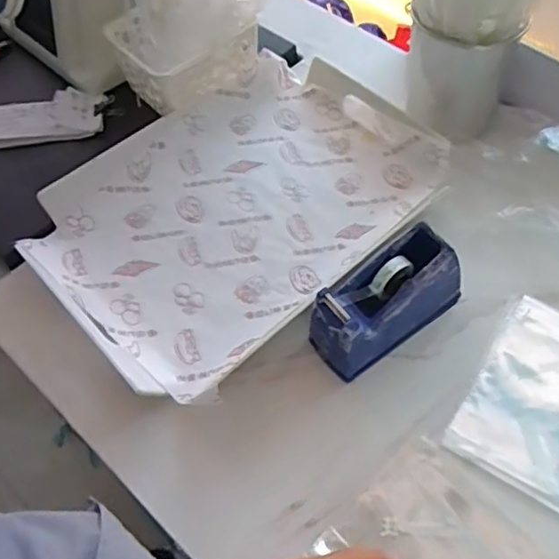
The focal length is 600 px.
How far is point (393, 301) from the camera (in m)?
0.484
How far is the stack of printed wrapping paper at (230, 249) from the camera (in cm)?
60.4
